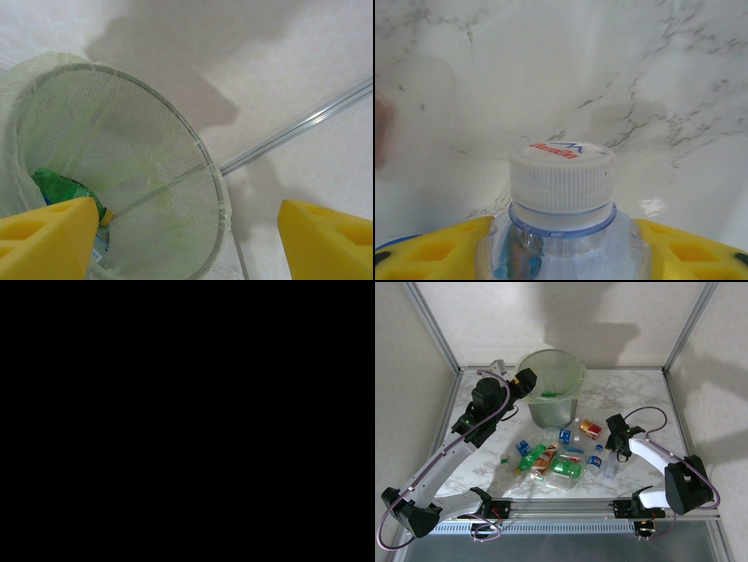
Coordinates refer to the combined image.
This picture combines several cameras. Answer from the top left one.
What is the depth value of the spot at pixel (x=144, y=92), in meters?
0.337
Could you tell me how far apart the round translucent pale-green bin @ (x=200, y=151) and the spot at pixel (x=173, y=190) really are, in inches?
3.2
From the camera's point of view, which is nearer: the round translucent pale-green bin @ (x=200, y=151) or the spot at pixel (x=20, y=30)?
round translucent pale-green bin @ (x=200, y=151)
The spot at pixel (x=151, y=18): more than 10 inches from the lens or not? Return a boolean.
true
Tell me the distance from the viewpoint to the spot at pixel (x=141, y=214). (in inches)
16.1
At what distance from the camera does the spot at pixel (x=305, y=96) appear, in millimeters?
704
